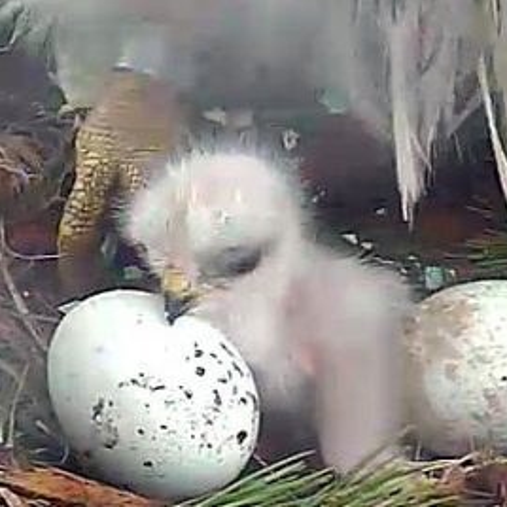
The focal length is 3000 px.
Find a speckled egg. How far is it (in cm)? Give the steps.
Pixel: (152, 396)
Endpoints: (61, 320), (239, 472)
Size in pixels = √((239 - 61)² + (472 - 320)²) = 234 px
True size ≈ 6.3 cm
Distance from the camera = focal length · true size / size in pixels = 3000 · 6.3 / 234 = 80.8 cm
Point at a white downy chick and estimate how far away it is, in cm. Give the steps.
Pixel: (279, 296)
Endpoints: (169, 167), (396, 436)
Size in pixels = √((396 - 169)² + (436 - 167)²) = 352 px
True size ≈ 10.0 cm
Distance from the camera = focal length · true size / size in pixels = 3000 · 10.0 / 352 = 85.2 cm
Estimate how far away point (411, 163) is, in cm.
91.5
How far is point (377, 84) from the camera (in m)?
0.925
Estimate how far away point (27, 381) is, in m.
0.840
